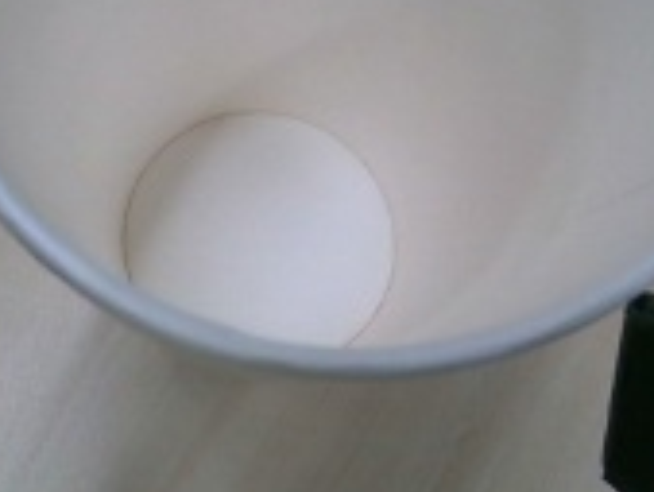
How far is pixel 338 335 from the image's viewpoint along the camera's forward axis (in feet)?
0.614

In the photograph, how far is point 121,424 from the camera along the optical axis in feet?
0.569

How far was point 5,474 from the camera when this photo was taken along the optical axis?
0.166m

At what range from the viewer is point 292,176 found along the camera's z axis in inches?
7.71

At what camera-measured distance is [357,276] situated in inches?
7.56

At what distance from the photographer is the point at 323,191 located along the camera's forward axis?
196 mm

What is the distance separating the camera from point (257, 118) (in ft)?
0.649

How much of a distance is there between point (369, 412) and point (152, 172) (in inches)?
2.85

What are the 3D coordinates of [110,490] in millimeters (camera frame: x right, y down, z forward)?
(-46, 51, 169)

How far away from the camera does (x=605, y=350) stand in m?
0.199

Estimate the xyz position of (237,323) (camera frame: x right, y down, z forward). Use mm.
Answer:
(-20, 17, 184)

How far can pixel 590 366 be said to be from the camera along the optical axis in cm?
19.7

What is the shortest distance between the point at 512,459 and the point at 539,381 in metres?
0.018

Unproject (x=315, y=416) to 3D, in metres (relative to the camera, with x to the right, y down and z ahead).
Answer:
(-0.003, 0.037, 0.182)

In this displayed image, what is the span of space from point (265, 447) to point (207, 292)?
0.036 m
